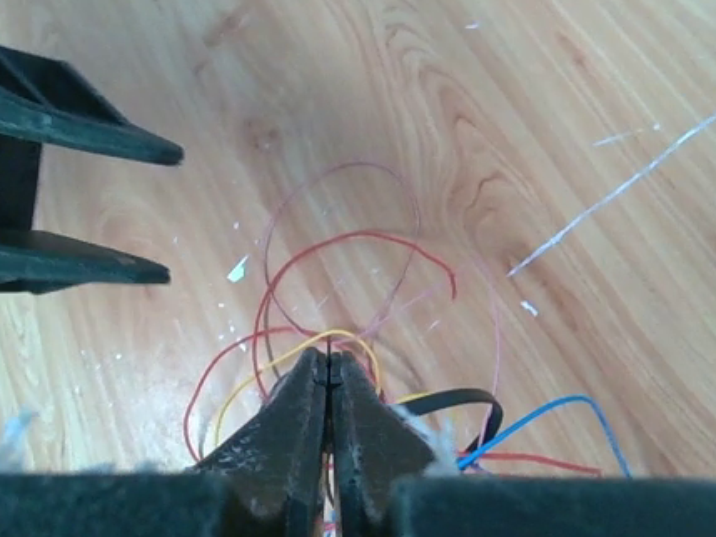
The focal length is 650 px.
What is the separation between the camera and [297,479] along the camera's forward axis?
0.244ft

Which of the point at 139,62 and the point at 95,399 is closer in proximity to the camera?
the point at 95,399

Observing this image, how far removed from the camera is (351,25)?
394 millimetres

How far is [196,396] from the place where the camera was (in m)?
0.352

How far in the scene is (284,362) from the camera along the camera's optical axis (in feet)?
1.129

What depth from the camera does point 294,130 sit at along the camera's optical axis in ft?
1.260

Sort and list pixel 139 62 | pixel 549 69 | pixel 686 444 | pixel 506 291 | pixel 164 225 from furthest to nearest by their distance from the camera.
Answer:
pixel 139 62, pixel 164 225, pixel 549 69, pixel 506 291, pixel 686 444

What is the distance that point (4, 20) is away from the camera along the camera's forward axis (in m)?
0.489

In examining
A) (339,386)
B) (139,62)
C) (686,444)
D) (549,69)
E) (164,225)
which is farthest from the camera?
(139,62)

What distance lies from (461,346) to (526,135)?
0.115m

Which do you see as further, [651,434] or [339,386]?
[651,434]

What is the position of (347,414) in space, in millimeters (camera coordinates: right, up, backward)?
(-2, -23, -102)

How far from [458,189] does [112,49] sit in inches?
10.60

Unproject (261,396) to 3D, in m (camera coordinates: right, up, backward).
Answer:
(-0.051, -0.068, -0.342)

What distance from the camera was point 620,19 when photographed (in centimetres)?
34.7

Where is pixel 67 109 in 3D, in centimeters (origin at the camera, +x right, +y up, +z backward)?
(-9.3, 5.1, -20.4)

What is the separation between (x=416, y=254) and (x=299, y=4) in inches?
7.35

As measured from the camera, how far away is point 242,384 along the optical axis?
34.6 cm

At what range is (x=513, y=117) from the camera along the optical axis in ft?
1.140

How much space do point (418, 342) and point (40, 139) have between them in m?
0.208

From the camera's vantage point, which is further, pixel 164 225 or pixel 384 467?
pixel 164 225

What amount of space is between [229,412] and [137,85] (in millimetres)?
231

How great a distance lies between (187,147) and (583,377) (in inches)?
10.44
